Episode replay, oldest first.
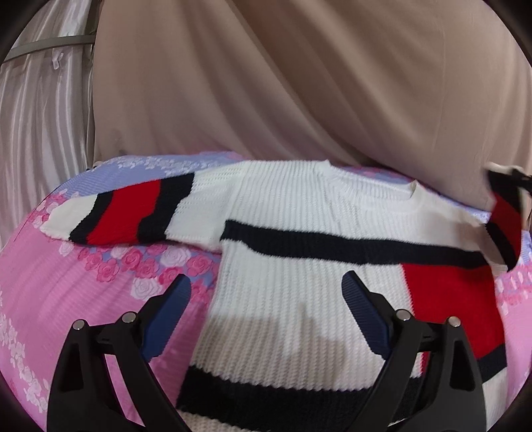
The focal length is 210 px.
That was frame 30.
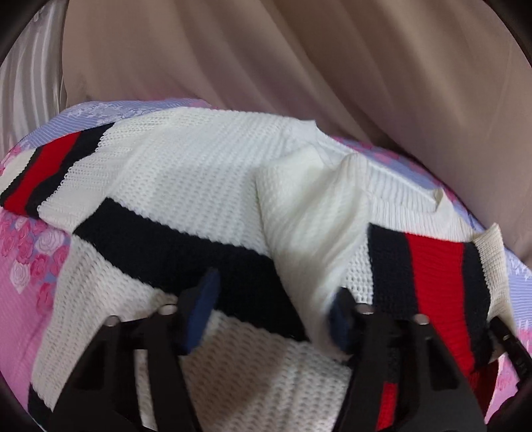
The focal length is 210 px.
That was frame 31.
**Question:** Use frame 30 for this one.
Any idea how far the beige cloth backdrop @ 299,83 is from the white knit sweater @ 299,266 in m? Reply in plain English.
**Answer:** ~0.341 m

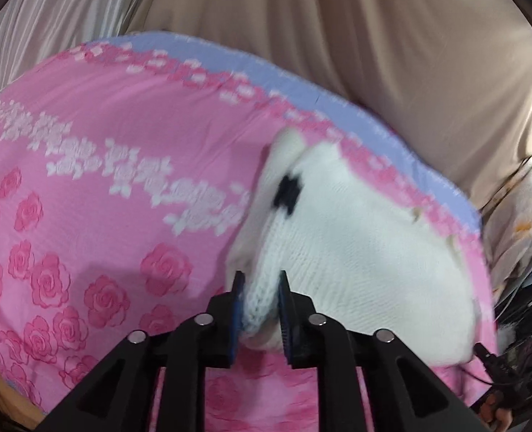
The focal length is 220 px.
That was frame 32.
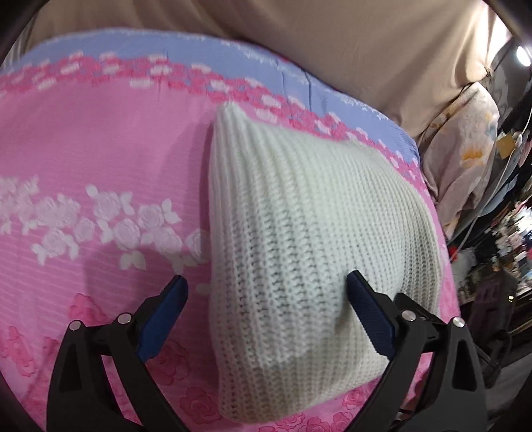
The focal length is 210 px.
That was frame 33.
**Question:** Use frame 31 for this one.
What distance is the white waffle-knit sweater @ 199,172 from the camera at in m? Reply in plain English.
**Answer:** I'd say 0.145 m.

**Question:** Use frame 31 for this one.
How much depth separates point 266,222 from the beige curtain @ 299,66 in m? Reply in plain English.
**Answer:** 0.104 m behind.

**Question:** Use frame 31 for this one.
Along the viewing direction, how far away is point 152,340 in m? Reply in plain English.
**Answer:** 0.054 m or so.

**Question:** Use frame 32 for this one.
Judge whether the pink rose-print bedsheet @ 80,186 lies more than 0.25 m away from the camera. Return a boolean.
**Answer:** false

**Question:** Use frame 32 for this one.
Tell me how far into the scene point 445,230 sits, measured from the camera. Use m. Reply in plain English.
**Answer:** About 0.429 m.

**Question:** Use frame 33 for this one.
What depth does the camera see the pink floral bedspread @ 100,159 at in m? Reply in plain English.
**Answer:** 0.133 m or so.

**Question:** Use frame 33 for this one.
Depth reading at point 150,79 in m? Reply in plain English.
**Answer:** Estimated at 0.209 m.

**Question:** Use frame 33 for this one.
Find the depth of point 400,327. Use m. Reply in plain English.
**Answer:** Estimated at 0.062 m.

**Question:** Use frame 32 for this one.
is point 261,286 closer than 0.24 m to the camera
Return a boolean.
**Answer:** true

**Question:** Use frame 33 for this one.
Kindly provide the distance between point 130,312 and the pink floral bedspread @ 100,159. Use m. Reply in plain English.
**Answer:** That's roughly 0.131 m.

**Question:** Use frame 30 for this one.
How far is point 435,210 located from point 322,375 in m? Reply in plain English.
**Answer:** 0.351 m or so.

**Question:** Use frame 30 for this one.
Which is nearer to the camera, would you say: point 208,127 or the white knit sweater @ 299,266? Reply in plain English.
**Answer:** The white knit sweater @ 299,266 is the nearer one.

